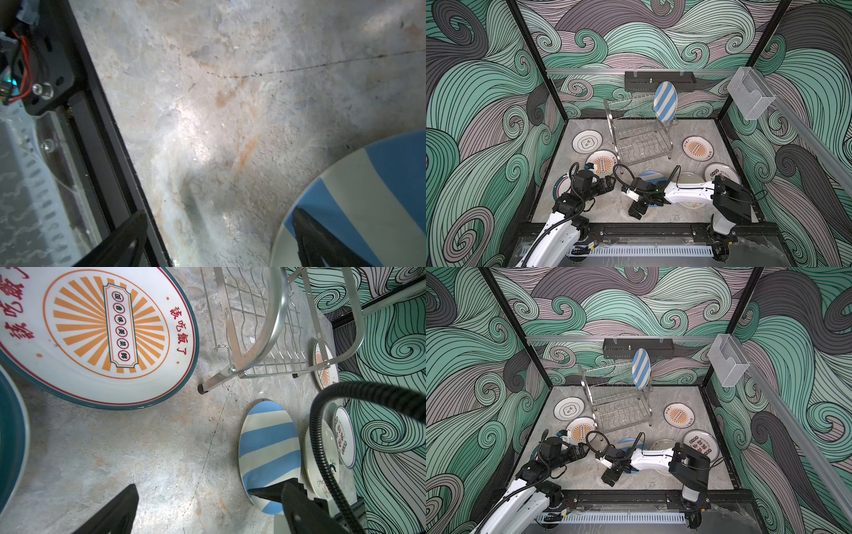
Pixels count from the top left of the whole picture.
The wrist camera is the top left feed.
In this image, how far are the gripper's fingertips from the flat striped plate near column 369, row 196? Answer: 9.4 centimeters
